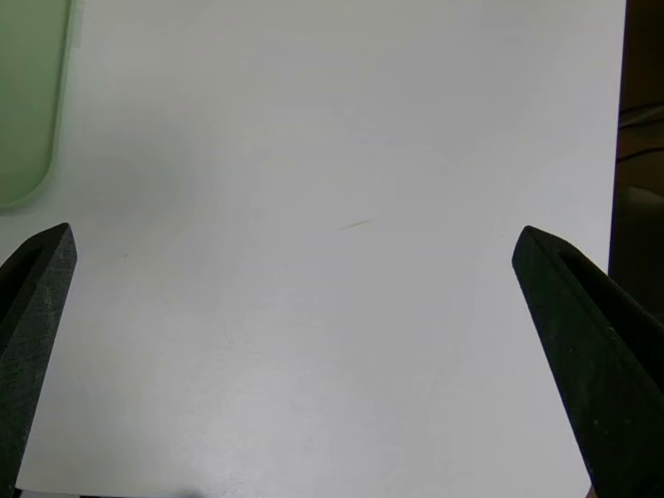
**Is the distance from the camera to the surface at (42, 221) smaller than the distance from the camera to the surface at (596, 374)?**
No.

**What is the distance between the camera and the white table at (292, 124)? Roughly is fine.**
39 cm.

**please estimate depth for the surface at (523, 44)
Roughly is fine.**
46 cm.

